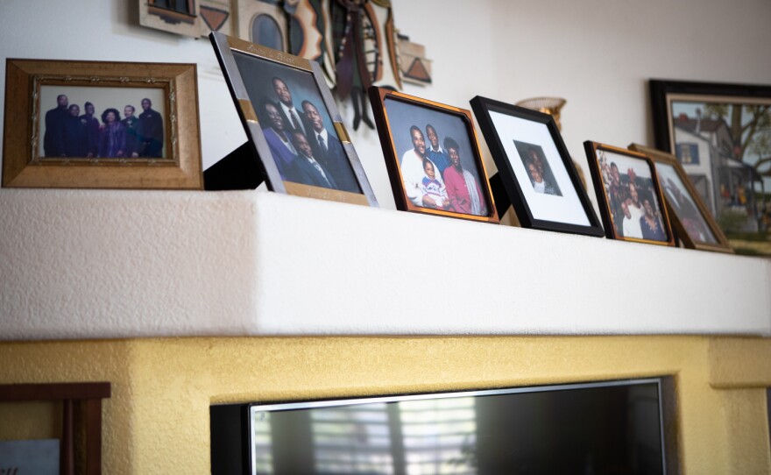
- At what distance from the camera does the copper colored picture frame near (432, 158) appear? Measure in m.
- About 1.99 metres
- Need depth of the framed family photograph near (293, 124) from the camera. Measure in m.
- About 1.82 metres
- What's the depth of the photo of family in purple outfit near (102, 125) in this frame? Measure in m.
- About 1.70 metres
- What's the distance from my viewpoint to pixel (406, 59)? Measure in m.
- About 2.52 metres
